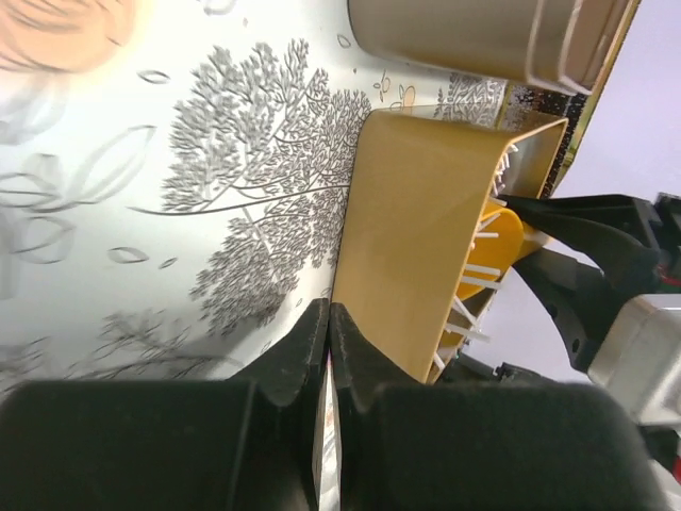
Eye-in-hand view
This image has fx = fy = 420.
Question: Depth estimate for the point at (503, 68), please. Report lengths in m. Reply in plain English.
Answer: Measured from the camera, the point at (503, 68) is 0.111 metres away.

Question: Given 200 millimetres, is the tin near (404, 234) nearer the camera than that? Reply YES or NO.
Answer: YES

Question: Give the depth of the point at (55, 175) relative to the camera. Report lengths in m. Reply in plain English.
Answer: The point at (55, 175) sits 0.072 metres from the camera.

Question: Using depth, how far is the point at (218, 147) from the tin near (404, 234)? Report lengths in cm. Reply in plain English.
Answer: distance from the point at (218, 147) to the tin near (404, 234) is roughly 7.7 centimetres

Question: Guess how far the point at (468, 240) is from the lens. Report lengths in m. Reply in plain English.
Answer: The range from the camera to the point at (468, 240) is 0.140 metres.

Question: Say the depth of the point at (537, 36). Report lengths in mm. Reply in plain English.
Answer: From the lens, the point at (537, 36) is about 99 millimetres away.

